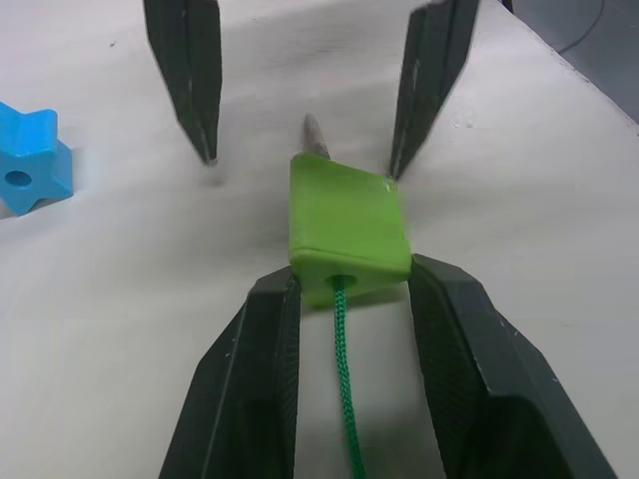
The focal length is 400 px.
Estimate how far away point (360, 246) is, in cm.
9.2
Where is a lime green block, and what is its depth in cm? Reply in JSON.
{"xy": [344, 220], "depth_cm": 9.6}
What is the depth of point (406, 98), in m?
0.115
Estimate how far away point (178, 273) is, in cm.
12.3
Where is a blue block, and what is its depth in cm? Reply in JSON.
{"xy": [34, 160], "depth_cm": 13.8}
